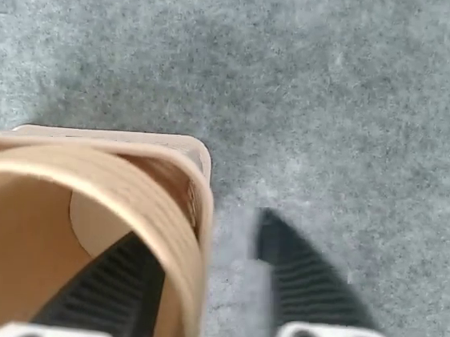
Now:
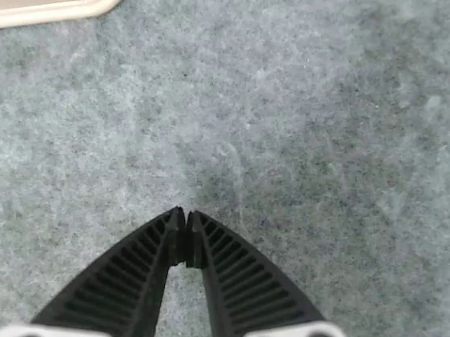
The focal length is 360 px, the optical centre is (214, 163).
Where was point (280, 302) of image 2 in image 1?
on the gripper
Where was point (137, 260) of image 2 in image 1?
on the gripper
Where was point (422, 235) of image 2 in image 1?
out of view
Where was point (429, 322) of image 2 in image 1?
out of view
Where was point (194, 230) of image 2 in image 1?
on the gripper
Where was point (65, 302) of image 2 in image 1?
on the gripper
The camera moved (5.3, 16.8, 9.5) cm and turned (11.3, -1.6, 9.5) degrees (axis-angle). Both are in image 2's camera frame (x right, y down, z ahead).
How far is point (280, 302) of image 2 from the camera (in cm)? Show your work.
Match in image 1: it moves with the camera, so can't triangulate
Estimated depth ≈ 8.7 cm
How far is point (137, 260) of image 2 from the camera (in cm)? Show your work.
Match in image 1: it moves with the camera, so can't triangulate
Estimated depth ≈ 10.4 cm
